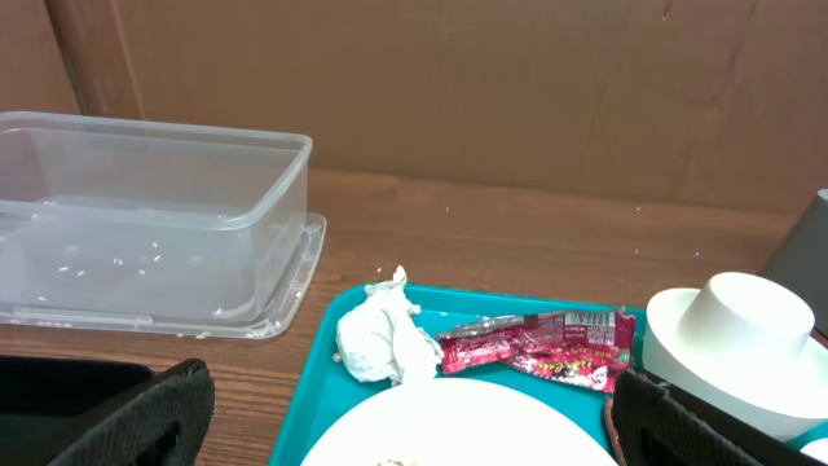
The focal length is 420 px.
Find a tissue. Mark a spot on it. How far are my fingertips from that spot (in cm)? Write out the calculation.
Where the fingertips would meet: at (410, 382), depth ≈ 9.5 cm
Tissue: at (390, 350), depth ≈ 28.5 cm
Forward = object depth - fingertip depth = 28.5 - 9.5 = 19.0 cm
Right of the fingertips ≈ -1.6 cm
Down from the fingertips ≈ 4.5 cm
Distance = sqrt(forward^2 + right^2 + down^2) = sqrt(19.0^2 + (-1.6)^2 + 4.5^2) = 19.6 cm
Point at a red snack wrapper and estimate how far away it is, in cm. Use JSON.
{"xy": [541, 334], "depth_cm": 31.0}
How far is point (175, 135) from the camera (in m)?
0.412
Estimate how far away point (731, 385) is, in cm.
24.4
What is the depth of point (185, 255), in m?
0.290
